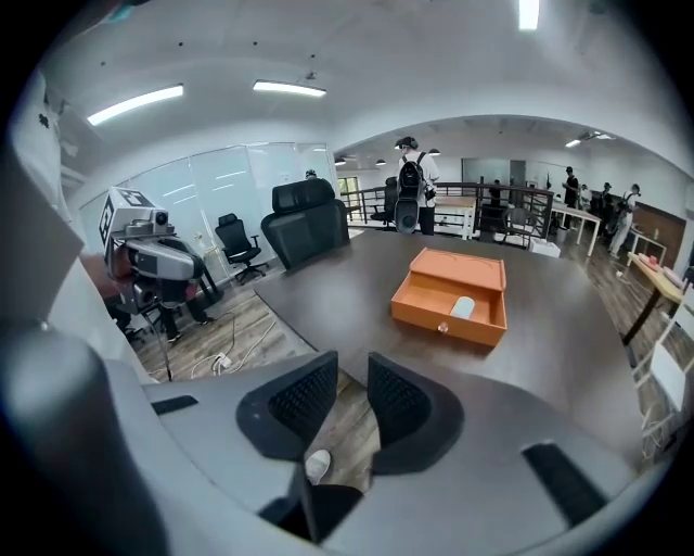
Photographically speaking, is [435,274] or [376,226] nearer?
[435,274]

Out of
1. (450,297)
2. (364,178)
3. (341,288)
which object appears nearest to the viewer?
(450,297)

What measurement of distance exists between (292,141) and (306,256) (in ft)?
12.256

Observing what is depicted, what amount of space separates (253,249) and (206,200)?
4.127 ft

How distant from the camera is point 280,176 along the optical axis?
10.084 ft

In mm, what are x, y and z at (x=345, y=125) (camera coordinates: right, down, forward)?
(-118, -3746, 3270)

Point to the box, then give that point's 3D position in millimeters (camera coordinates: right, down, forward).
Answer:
[453, 295], at (282, 58, 401)

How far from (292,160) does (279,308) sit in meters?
3.957

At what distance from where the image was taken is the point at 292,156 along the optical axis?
10.297 feet

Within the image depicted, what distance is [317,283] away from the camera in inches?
23.20

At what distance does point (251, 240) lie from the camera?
9.587 feet

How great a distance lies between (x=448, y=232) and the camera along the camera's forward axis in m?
2.807

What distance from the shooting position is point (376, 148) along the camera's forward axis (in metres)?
4.188

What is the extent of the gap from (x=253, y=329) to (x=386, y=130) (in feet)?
13.965

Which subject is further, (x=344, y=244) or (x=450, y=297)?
(x=344, y=244)

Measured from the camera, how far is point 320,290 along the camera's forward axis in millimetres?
549

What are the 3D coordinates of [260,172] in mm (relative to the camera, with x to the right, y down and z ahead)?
(-1812, -2082, 2767)

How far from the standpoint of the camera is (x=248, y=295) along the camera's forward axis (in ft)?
6.971
